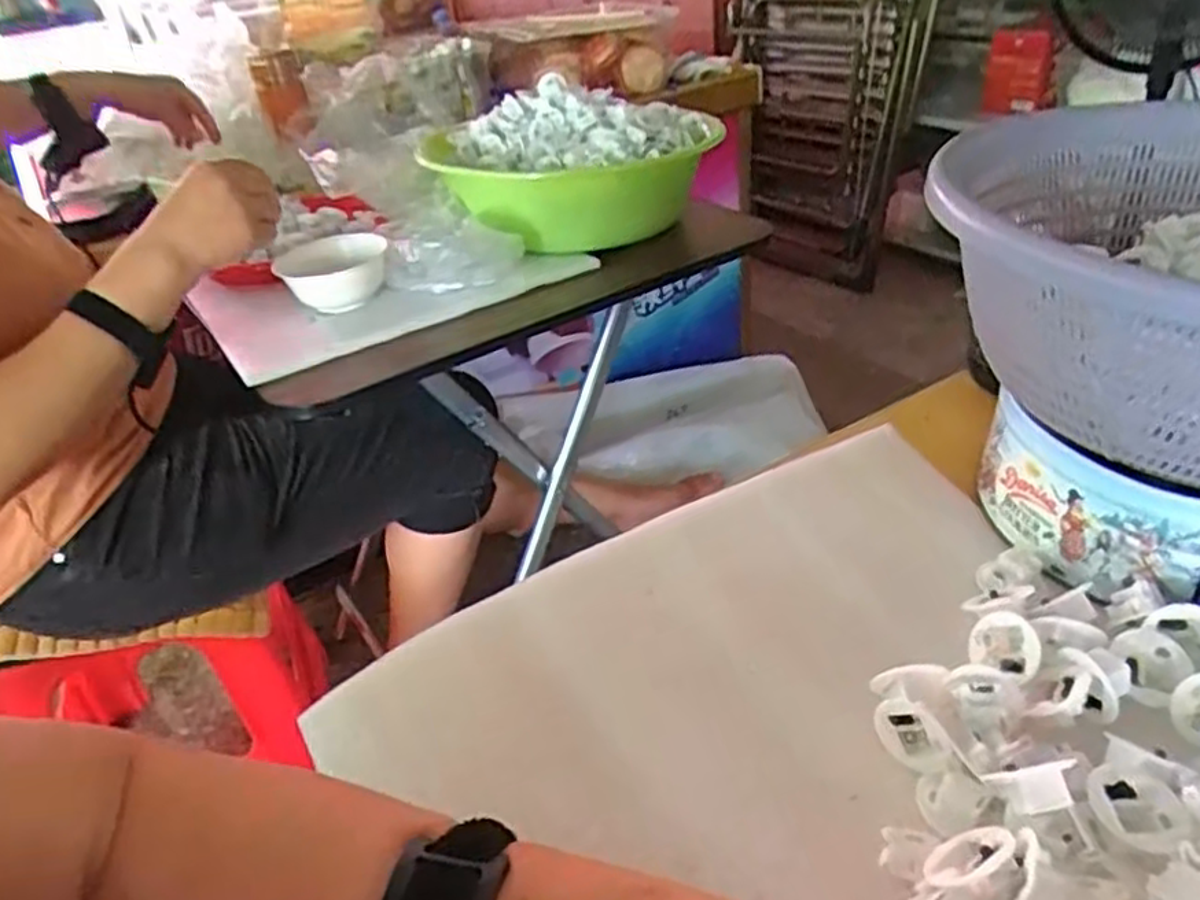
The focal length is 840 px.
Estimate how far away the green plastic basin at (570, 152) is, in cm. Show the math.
Edges: (418, 142), (685, 209)
Actual size ≈ 31.9 cm
Size in pixels = √((685 - 418)² + (209 - 142)²) = 275 px
Distance = focal length × actual size / size in pixels = 840 × 31.9 / 275 = 97.4 cm
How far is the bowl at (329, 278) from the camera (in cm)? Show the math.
Edges: (272, 272), (387, 245)
Actual size ≈ 11.9 cm
Size in pixels = √((387 - 272)² + (272 - 245)²) = 118 px
Distance = focal length × actual size / size in pixels = 840 × 11.9 / 118 = 84.7 cm
